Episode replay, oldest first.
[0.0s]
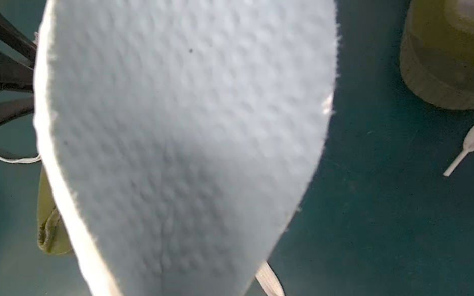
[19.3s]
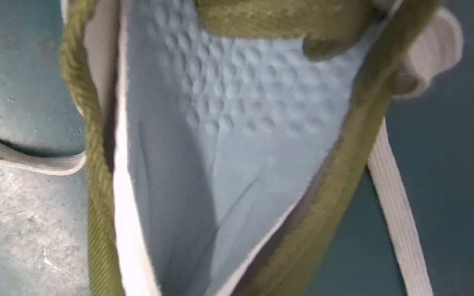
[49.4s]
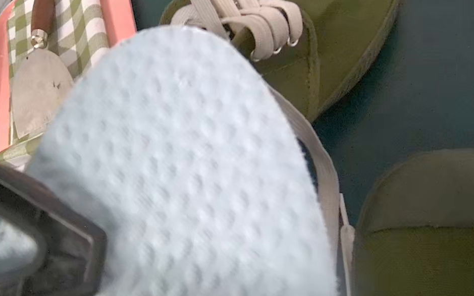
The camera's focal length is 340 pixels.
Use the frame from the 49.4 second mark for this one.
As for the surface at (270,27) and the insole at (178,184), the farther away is the surface at (270,27).
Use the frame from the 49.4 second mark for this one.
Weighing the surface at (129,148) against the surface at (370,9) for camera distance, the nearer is the surface at (129,148).
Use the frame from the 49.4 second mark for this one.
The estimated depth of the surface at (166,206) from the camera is 74 mm.
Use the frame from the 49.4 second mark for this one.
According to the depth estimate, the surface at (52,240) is 65 mm from the camera.
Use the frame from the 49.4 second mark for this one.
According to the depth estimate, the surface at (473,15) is 264 mm from the camera.
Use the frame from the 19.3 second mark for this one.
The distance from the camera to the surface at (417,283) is 196 mm.
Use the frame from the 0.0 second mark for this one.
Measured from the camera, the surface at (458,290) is 242 mm away.
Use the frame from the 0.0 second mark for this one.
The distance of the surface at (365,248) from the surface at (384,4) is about 167 mm.
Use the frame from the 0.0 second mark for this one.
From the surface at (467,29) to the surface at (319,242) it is 139 mm.
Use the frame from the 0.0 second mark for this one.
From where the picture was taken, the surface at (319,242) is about 258 mm away.
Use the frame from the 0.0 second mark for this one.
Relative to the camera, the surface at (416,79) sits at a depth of 253 mm.
